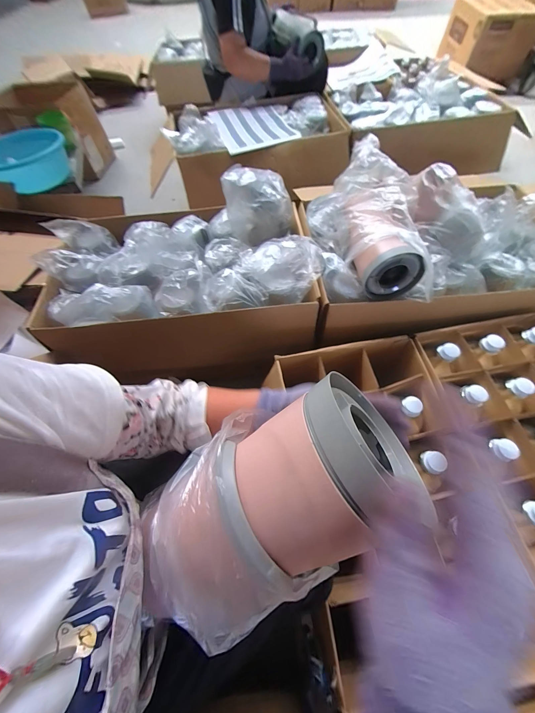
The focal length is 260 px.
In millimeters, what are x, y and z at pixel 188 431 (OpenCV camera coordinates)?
(-108, 101, 356)

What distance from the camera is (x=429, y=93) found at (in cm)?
125.9

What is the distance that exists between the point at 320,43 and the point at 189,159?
1058 millimetres

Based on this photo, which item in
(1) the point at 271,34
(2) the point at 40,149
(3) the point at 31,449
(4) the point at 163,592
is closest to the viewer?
(3) the point at 31,449

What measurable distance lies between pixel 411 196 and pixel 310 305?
0.365m

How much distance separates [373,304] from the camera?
2.207 feet

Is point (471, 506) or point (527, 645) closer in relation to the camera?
point (471, 506)

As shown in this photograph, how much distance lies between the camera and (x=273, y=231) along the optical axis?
808 mm

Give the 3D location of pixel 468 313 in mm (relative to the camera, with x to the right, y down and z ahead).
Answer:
(551, -118, 722)

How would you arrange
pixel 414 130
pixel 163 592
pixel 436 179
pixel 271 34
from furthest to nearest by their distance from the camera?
pixel 271 34
pixel 414 130
pixel 436 179
pixel 163 592

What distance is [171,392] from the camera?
0.371m

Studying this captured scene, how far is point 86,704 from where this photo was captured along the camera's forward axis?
0.560 feet

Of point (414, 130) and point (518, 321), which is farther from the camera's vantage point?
point (414, 130)

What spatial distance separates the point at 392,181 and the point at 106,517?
858 millimetres

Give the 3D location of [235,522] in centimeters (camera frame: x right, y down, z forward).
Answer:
(-2.5, 13.2, 21.0)

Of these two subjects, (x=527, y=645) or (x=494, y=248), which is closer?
(x=527, y=645)

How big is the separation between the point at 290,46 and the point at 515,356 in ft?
5.471

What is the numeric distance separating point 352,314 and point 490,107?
140.6 centimetres

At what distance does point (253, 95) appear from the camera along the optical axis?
1303 mm

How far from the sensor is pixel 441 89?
125.2 centimetres

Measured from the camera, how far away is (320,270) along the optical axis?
726 mm

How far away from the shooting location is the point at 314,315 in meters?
0.703

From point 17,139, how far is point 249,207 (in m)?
0.956
